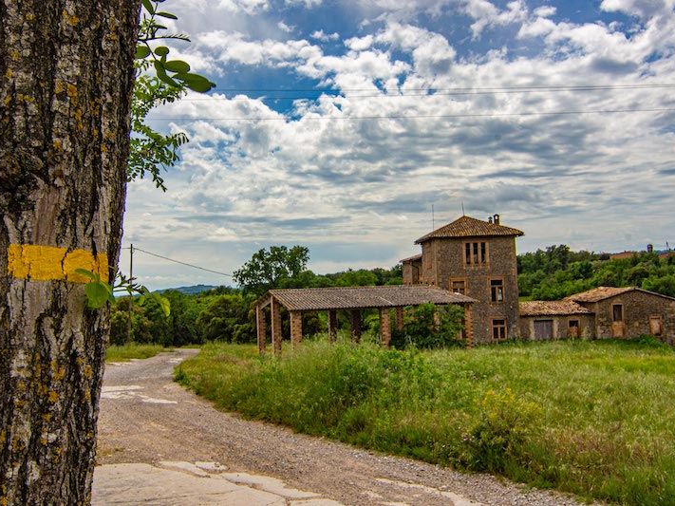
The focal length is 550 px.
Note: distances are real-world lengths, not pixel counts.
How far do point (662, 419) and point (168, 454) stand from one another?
7042 mm

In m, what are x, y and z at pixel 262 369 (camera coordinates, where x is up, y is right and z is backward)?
(-2.54, -1.63, -11.91)

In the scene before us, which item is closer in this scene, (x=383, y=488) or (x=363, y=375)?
(x=383, y=488)

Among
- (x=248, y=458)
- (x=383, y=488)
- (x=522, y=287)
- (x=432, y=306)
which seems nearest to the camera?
(x=383, y=488)

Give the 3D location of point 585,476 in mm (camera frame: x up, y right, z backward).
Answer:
(-2440, 2708, -6054)

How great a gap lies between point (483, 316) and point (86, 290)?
3259 centimetres

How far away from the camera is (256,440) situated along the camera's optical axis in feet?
27.8

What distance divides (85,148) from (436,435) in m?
7.14

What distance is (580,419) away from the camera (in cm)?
807

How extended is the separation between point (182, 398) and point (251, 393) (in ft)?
8.14

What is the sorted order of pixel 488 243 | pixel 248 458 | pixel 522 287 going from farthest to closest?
pixel 522 287 → pixel 488 243 → pixel 248 458

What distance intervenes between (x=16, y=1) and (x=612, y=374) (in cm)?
1510

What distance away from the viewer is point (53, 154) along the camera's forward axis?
4.39 ft

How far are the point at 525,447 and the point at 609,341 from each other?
94.3 ft

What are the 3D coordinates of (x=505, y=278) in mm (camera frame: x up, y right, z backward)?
(-1522, 9948, -32718)

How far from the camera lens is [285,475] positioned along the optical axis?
6.63m

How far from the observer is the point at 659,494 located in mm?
5421

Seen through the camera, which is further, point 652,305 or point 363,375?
point 652,305

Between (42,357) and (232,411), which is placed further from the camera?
(232,411)

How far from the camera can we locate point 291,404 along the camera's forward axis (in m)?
9.80

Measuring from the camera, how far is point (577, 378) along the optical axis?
41.1 ft

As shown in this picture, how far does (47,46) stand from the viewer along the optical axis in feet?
4.41

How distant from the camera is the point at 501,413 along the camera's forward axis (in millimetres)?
7412
